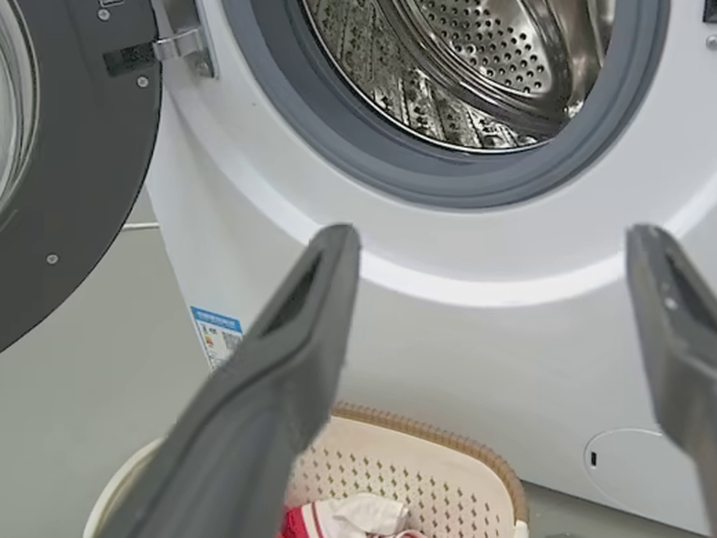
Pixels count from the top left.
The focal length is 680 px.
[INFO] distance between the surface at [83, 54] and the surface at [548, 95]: 0.537 metres
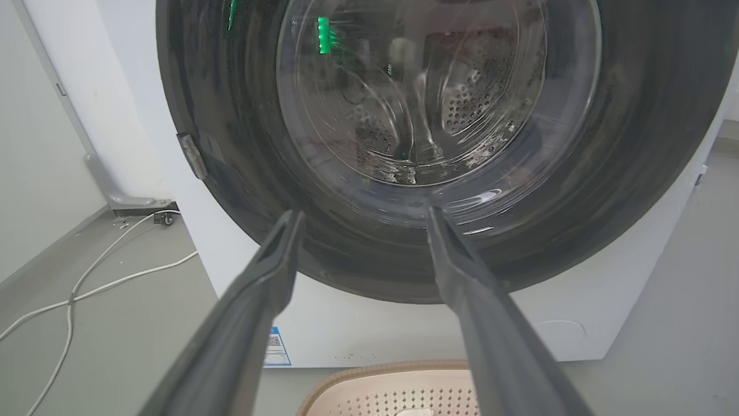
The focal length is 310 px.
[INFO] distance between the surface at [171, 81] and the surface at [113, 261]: 0.919 metres
